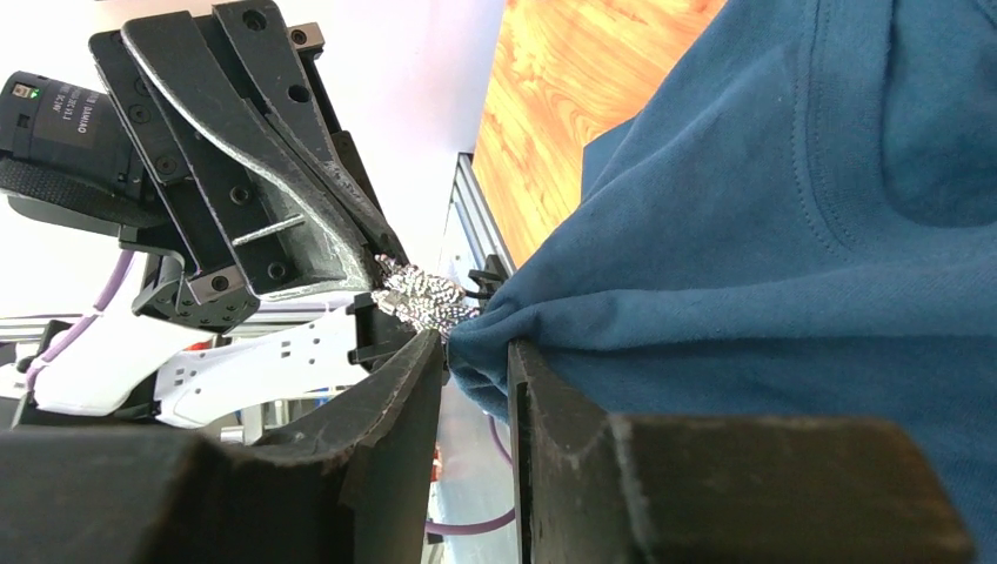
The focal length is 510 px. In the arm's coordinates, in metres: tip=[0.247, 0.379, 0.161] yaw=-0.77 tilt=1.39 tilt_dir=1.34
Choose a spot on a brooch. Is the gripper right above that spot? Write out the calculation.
Brooch: pixel (417, 294)
Going straight down, the gripper lands at: (828, 337)
Error right in the picture ≈ 0.010 m (measured in the arm's xy plane; from this camera angle, the point appears left of the landing spot)
Error up in the picture ≈ 0.013 m
Picture right, in the arm's axes = (cos(yaw), sin(yaw)) = (cos(-0.77), sin(-0.77)) = (0.718, -0.696)
Picture up, in the arm's axes = (-sin(yaw), cos(yaw)) = (0.696, 0.718)
Move = error right * picture right + error up * picture up = 0.010 * (0.718, -0.696) + 0.013 * (0.696, 0.718) = (0.016, 0.002) m
Goal = tip + move = (0.247, 0.379) + (0.016, 0.002) = (0.263, 0.381) m
Distance to move = sqrt(0.016^2 + 0.002^2) = 0.016 m
Lined up (within 0.02 m)? 0.016 < 0.02, so yes
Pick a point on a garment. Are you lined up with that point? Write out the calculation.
Garment: pixel (753, 235)
Going straight down, the gripper lands at: (828, 337)
Error right in the picture ≈ 0.029 m (measured in the arm's xy plane; from this camera angle, the point appears left of the landing spot)
Error up in the picture ≈ 0.031 m
Picture right, in the arm's axes = (cos(yaw), sin(yaw)) = (cos(-0.77), sin(-0.77)) = (0.718, -0.696)
Picture up, in the arm's axes = (-sin(yaw), cos(yaw)) = (0.696, 0.718)
Move = error right * picture right + error up * picture up = 0.029 * (0.718, -0.696) + 0.031 * (0.696, 0.718) = (0.042, 0.002) m
Goal = tip + move = (0.247, 0.379) + (0.042, 0.002) = (0.289, 0.381) m
Distance to move = sqrt(0.042^2 + 0.002^2) = 0.042 m
Lined up (within 0.02 m)? 0.042 >= 0.02, so no
